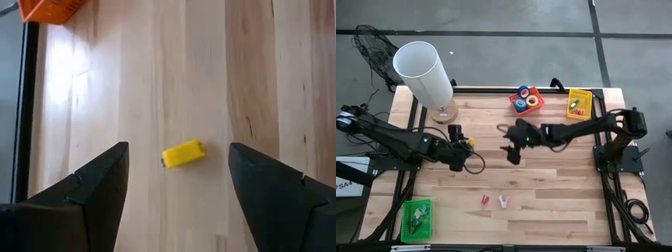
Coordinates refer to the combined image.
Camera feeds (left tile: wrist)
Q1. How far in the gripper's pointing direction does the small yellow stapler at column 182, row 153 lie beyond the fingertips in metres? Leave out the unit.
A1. 0.11

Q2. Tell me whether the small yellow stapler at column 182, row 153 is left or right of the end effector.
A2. right

